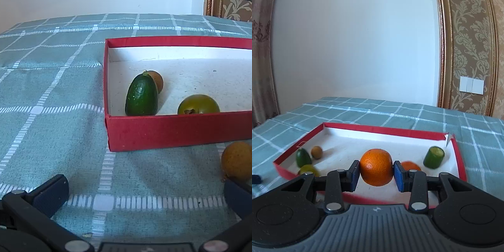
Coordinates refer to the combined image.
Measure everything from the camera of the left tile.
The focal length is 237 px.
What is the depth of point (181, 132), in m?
0.175
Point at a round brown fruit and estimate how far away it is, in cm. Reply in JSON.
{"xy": [240, 161], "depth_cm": 14.9}
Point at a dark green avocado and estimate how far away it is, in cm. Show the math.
Location: (141, 95)
Edges: (127, 93), (158, 94)
Span in the image = √((158 − 127)² + (94 − 93)²) = 31 px
Real span ≈ 2.7 cm
Depth = focal length × real span ÷ span in the image = 237 × 2.7 ÷ 31 = 20.6 cm
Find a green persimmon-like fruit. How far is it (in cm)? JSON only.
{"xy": [198, 105], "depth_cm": 18.1}
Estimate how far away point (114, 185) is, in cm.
15.7
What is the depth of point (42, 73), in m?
0.300
